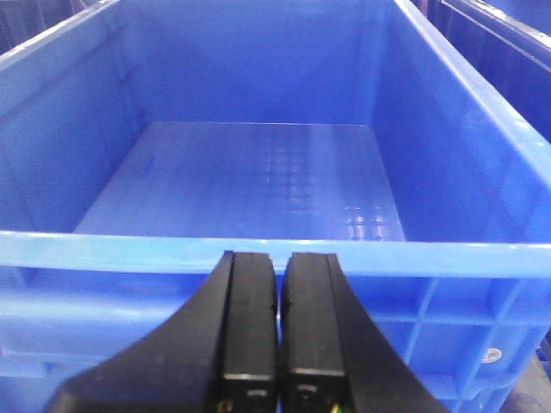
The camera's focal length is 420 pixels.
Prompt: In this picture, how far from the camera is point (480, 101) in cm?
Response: around 24.3 centimeters

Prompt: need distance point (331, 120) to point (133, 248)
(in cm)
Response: around 43.7 centimeters

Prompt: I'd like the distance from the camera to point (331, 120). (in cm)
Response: around 54.2 centimeters

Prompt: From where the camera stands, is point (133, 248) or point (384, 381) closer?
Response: point (384, 381)

